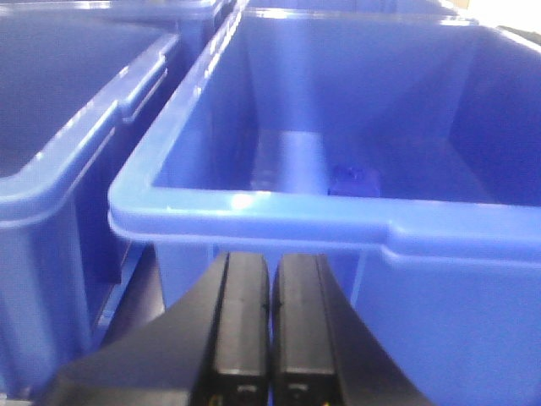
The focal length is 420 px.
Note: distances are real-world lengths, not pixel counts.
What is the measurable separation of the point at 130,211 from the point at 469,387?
211mm

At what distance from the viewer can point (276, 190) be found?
50.4 cm

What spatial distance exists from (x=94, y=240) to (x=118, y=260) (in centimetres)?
6.2

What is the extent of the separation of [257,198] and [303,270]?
0.075m

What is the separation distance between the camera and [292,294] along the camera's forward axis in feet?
0.322

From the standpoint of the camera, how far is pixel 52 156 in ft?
0.687

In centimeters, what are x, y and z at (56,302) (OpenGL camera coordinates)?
(-11.0, -6.3, -22.7)

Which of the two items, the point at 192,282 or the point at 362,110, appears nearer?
the point at 192,282

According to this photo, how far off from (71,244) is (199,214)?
9.5cm

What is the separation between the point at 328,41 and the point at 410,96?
0.144 m

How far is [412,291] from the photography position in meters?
0.194

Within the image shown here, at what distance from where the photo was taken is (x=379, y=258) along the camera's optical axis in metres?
0.183

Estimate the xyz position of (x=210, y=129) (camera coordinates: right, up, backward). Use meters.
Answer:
(-0.039, 0.043, -0.329)

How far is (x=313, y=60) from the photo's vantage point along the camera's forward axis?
589 millimetres

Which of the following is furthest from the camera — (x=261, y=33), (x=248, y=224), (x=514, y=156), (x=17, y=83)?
(x=261, y=33)

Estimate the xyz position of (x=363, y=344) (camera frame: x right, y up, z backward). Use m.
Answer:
(0.019, -0.030, -0.079)

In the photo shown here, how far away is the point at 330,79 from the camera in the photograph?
1.971 ft

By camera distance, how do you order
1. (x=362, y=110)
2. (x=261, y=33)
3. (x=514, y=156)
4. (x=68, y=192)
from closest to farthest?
(x=68, y=192) → (x=514, y=156) → (x=261, y=33) → (x=362, y=110)

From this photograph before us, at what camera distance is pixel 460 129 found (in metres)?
0.592

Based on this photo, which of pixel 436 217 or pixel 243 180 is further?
pixel 243 180

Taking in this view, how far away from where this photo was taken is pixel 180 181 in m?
0.244

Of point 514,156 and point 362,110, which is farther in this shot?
point 362,110

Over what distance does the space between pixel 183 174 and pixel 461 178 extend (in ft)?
1.376
